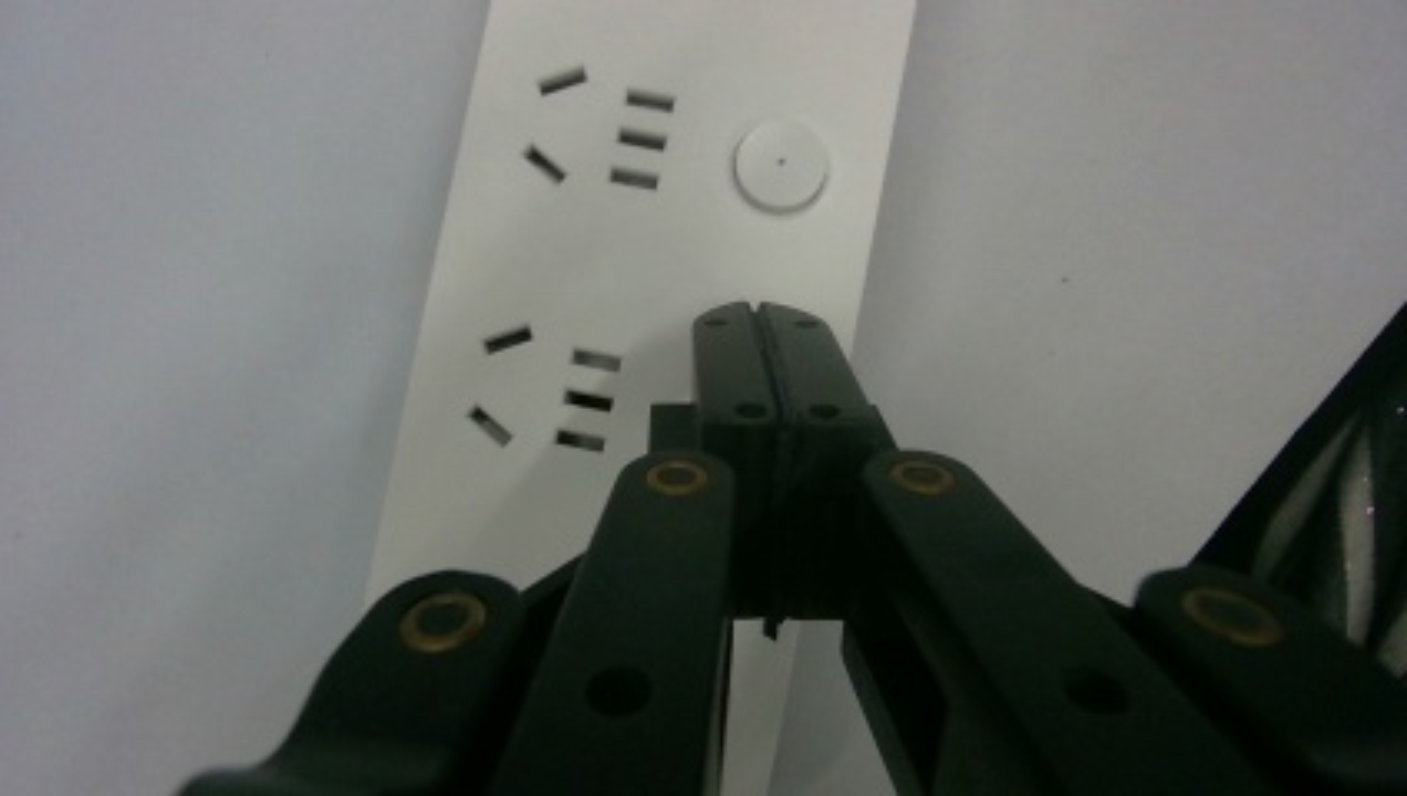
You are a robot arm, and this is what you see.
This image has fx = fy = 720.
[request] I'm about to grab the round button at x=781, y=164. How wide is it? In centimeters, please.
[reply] roughly 1.5 centimeters
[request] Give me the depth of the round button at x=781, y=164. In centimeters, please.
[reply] The depth is 11.8 centimeters.
